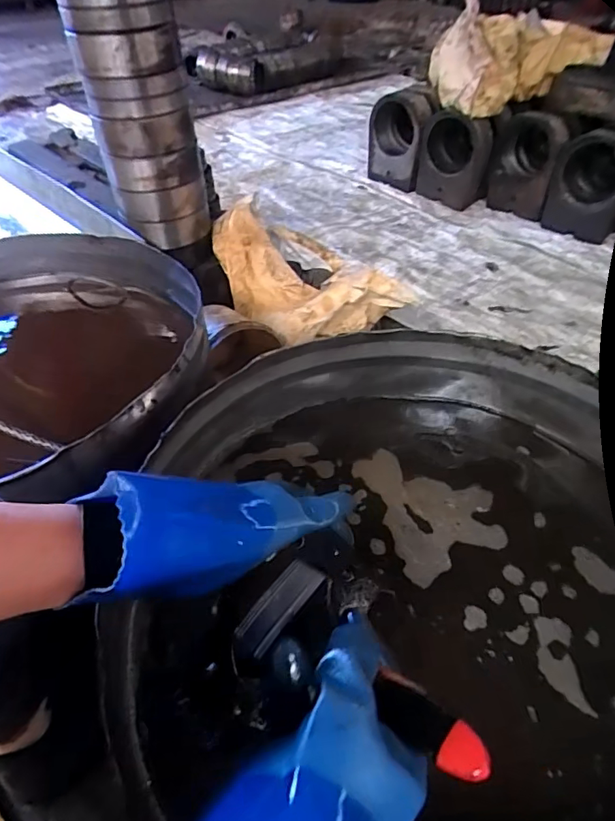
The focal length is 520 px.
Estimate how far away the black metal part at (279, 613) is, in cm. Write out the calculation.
Edges: (312, 566), (233, 663)
Real size ≈ 8.0 cm
Size in pixels = √((312 − 233)² + (663 − 566)²) = 125 px
Distance = focal length × real size / size in pixels = 520 × 8.0 / 125 = 33.3 cm
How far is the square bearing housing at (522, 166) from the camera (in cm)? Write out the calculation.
Edges: (543, 112), (506, 212)
Real size ≈ 30.2 cm
Size in pixels = √((543 − 506)² + (212 − 112)²) = 107 px
Distance = focal length × real size / size in pixels = 520 × 30.2 / 107 = 146.8 cm
